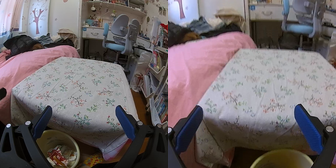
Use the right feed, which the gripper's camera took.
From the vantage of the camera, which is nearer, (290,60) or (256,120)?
(256,120)

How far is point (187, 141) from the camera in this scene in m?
0.07

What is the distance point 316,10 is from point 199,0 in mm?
1364

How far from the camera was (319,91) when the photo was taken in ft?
0.97

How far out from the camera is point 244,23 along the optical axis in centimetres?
111.5

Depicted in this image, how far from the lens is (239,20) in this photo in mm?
1062

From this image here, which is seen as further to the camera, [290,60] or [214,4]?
[214,4]

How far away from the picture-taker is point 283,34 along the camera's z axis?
1.58 metres

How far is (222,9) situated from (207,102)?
1116 mm

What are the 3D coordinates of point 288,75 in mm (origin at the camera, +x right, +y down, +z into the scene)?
(130, -27, 384)

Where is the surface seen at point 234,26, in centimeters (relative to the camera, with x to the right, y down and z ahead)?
(-18.5, -61.0, 108.8)

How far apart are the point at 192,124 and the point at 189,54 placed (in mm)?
476

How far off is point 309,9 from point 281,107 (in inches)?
37.99

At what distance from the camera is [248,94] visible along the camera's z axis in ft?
1.00

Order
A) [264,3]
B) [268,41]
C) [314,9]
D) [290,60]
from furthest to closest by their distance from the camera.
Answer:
[268,41], [264,3], [314,9], [290,60]

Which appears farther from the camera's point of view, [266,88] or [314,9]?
[314,9]

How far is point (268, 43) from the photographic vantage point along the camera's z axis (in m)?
1.62

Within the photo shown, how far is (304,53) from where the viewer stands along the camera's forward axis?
1.894 ft

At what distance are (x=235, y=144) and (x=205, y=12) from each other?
145.9 cm

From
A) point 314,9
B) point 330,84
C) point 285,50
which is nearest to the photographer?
point 330,84

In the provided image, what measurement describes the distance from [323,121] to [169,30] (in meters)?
1.12

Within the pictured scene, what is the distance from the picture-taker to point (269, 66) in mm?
451

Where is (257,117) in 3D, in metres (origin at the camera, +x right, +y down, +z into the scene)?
(0.013, 0.071, 0.235)
